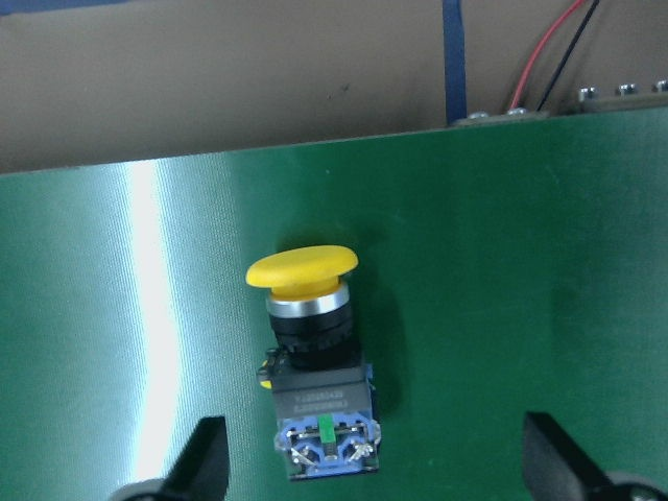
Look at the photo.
Give me the depth of the spot at column 436, row 31.
It's about 23.6 cm away.
Determine whether the spot at column 341, row 118 or the spot at column 84, row 470 is closer to the camera.
Going with the spot at column 84, row 470.
Estimate the camera's range to the spot at column 48, row 470.
About 20.0 cm.
Is the spot at column 527, row 419 or is the spot at column 622, row 349 the farther one from the camera?
The spot at column 622, row 349 is deeper.
41 cm — is the spot at column 154, row 480 closer than that to the camera?
Yes.
Please estimate how far the spot at column 527, row 419 lies from the spot at column 622, row 349.
The distance is about 6.7 cm.
Based on this photo, what's the distance between the spot at column 84, row 470 and the spot at column 341, row 118?
Roughly 19.5 cm.
